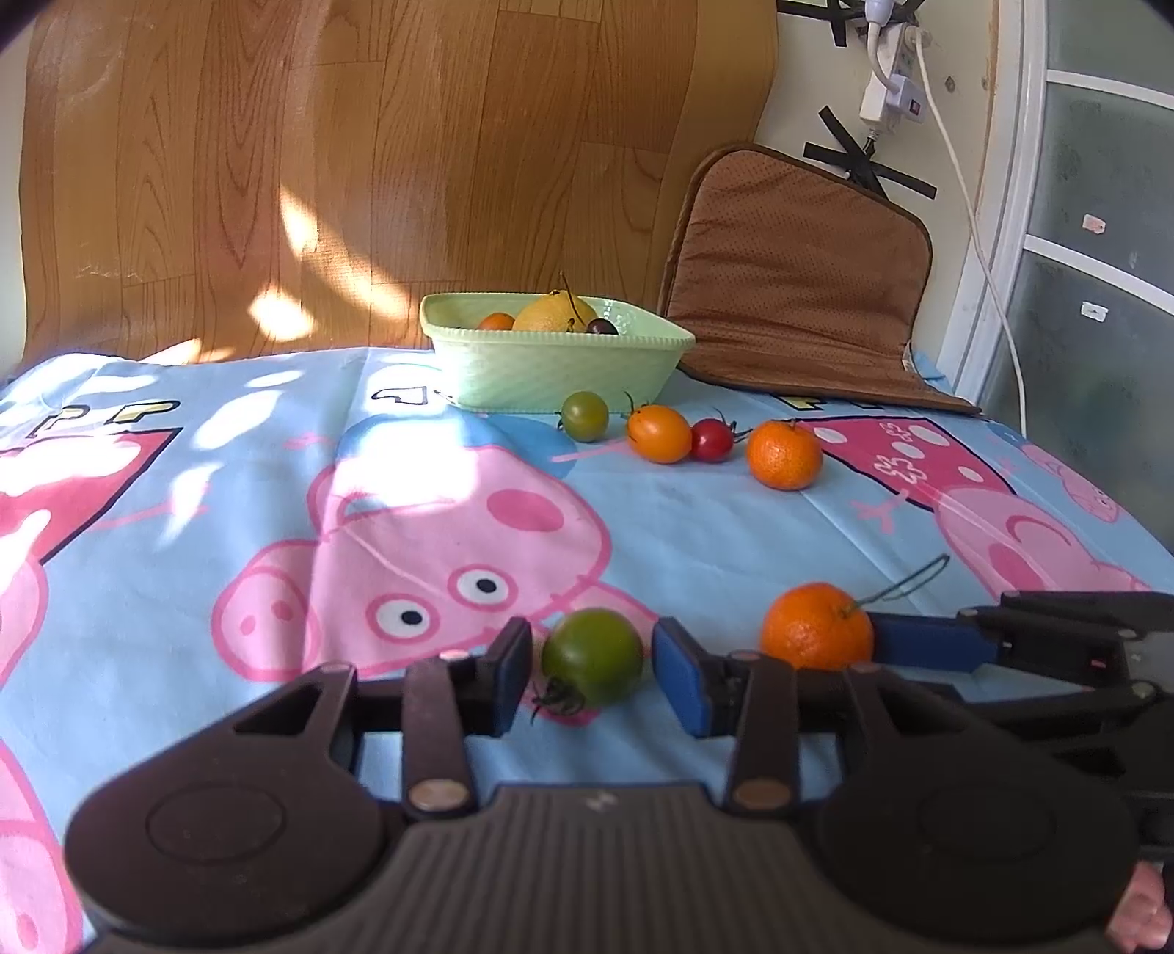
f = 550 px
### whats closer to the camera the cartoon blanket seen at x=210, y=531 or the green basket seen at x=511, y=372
The cartoon blanket

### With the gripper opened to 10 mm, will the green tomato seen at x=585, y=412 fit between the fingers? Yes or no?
No

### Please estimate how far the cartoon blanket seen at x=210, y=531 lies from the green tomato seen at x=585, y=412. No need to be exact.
Roughly 200 mm

